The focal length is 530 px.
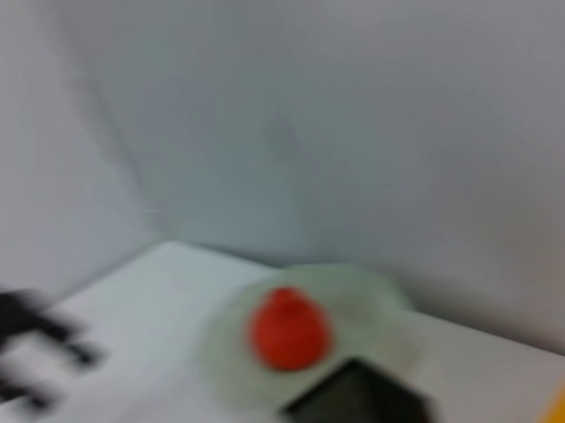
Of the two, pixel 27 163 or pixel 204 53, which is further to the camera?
pixel 27 163

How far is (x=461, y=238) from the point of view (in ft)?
1.748

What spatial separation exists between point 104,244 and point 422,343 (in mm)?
619

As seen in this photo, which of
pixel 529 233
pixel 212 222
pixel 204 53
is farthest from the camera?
pixel 212 222

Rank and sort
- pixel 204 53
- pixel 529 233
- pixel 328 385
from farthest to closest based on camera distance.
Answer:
pixel 204 53 > pixel 529 233 > pixel 328 385

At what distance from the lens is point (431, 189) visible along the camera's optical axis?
1.740 ft

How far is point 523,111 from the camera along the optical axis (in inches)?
16.80

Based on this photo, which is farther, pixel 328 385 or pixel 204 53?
pixel 204 53

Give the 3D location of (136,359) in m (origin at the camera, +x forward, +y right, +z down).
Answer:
(0.656, -0.185, 0.180)

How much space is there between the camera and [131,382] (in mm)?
616

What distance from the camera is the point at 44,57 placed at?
0.839 metres

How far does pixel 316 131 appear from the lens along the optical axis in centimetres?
59.8

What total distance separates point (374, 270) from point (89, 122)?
53.3 centimetres

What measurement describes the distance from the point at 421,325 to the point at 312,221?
0.196 metres

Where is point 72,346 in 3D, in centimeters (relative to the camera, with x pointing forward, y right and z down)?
(50.4, -20.1, 12.6)

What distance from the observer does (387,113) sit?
1.719 feet

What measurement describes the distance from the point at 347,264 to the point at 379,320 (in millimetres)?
108

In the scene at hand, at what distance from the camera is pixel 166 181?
845 mm

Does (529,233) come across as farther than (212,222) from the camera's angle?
No

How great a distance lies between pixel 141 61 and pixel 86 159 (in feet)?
0.892

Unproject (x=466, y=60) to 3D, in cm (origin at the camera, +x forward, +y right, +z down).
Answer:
(43.4, 14.3, -12.3)

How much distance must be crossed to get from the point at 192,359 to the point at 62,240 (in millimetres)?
397

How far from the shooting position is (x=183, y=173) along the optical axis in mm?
806
